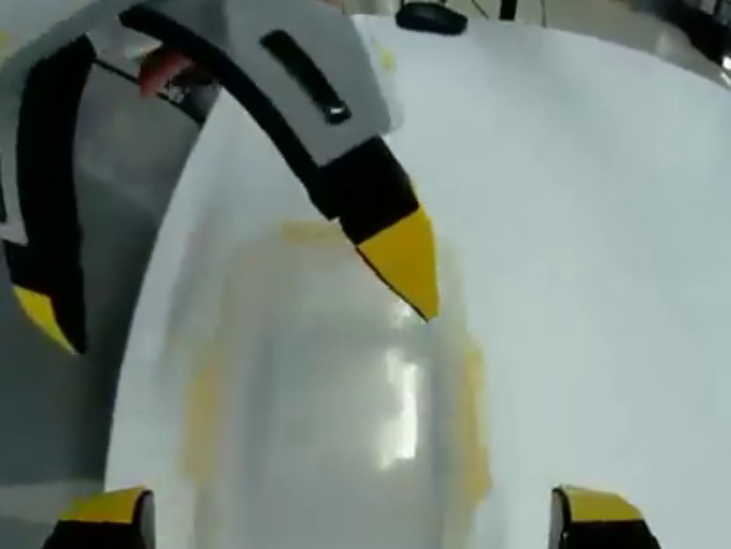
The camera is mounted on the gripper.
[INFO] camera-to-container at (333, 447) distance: 19.8 cm
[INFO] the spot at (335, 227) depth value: 27.6 cm
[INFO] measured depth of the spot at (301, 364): 22.5 cm
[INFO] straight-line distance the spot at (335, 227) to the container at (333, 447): 15.2 cm
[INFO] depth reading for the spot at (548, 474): 17.9 cm
